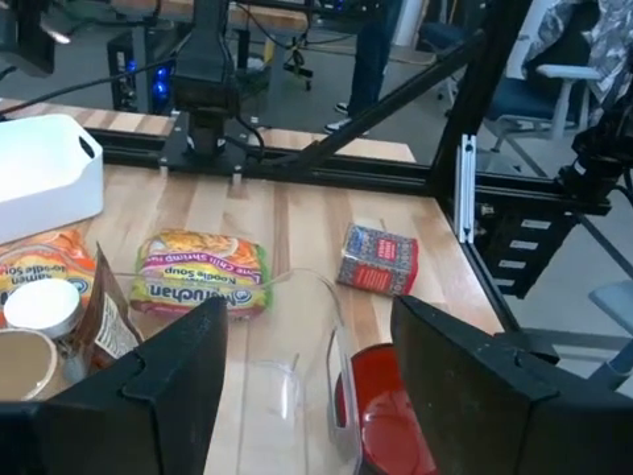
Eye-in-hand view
If the camera rolled a full turn around its lens axis, which side of the image would the white-lidded jar at pixel (44,304) be on, right or left? Format: JSON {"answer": "left"}
After a horizontal flip (left swapped with right), which half of the image would the white-lidded jar at pixel (44,304) be in, left or right? Format: JSON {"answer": "right"}
